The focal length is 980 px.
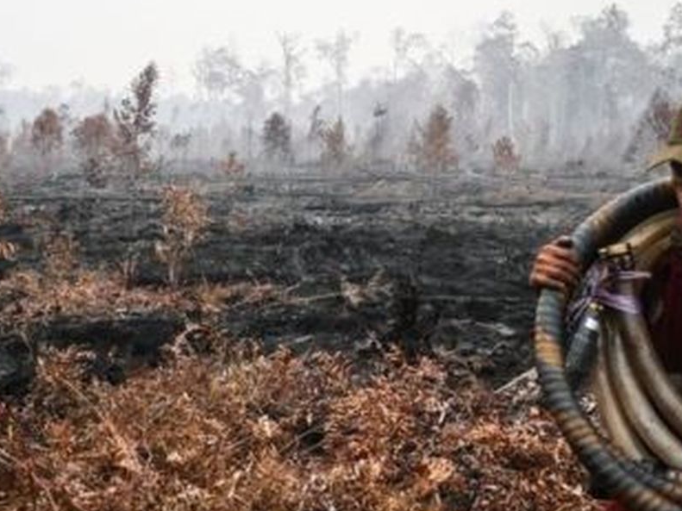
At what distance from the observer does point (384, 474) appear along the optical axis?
5.51 meters

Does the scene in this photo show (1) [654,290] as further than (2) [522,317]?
No

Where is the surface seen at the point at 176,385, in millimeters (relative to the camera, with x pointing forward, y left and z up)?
(6979, 1165, -922)

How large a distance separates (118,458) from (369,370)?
375 centimetres

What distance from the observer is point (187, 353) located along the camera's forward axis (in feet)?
30.0

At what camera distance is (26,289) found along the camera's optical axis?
11205 mm

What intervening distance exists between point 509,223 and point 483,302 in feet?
26.5

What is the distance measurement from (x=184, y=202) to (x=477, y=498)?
29.4 feet

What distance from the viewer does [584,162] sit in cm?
4585

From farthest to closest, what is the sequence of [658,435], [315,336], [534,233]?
1. [534,233]
2. [315,336]
3. [658,435]

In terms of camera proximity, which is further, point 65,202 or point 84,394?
point 65,202

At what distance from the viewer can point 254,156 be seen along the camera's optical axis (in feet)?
214

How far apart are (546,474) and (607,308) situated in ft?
10.6

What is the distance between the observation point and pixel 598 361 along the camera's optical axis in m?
2.72

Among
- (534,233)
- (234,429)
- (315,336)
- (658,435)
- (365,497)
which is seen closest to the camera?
(658,435)

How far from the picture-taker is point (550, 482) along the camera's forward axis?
5.58 m

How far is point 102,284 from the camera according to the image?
38.9 ft

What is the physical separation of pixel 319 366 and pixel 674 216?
5.68m

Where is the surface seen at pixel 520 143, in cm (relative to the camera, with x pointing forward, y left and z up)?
(6269, -1154, 721)

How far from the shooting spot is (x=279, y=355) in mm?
7798

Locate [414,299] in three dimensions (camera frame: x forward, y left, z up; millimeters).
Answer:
(9391, -704, -422)

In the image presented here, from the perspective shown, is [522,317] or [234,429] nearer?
[234,429]

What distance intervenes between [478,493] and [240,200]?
62.3 ft
